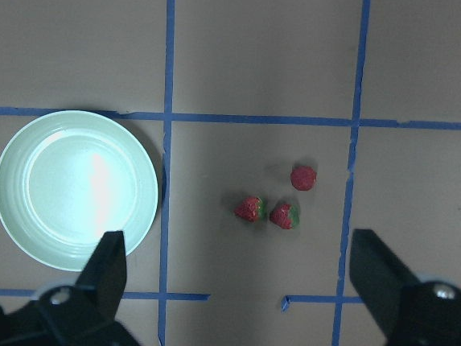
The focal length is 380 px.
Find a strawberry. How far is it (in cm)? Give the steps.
Pixel: (250, 209)
Edges: (243, 218), (261, 200)
Apparent span = sqrt((261 - 243)^2 + (218 - 200)^2) = 25 px
Real span: about 3.1 cm
Depth = focal length * real span / apparent span = 380 * 3.1 / 25 = 47.1 cm
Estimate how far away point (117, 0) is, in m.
0.446
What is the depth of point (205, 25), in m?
0.452
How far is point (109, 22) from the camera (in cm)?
45.0
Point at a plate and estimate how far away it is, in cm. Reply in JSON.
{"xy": [76, 179], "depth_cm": 47.1}
